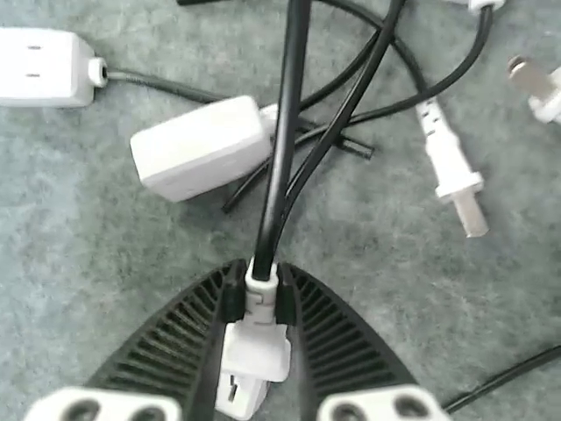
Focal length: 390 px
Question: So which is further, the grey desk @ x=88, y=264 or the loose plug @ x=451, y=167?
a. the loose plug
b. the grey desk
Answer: b

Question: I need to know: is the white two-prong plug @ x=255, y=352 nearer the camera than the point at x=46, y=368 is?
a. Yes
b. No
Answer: a

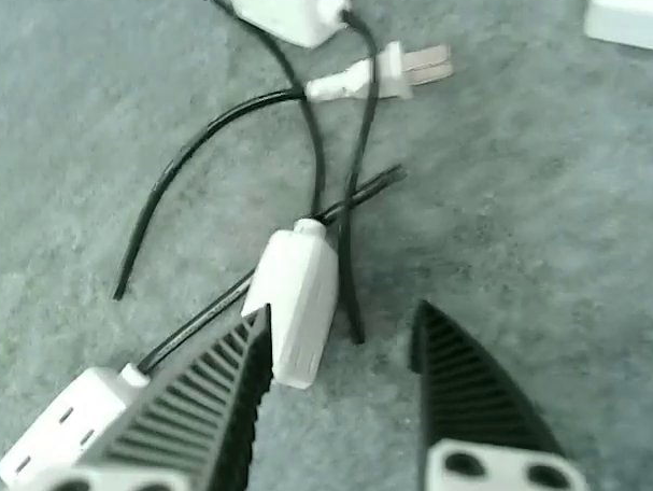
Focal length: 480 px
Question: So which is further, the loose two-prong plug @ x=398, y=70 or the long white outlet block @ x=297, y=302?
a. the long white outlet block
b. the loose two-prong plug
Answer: b

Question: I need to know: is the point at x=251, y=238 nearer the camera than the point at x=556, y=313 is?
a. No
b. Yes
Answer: a

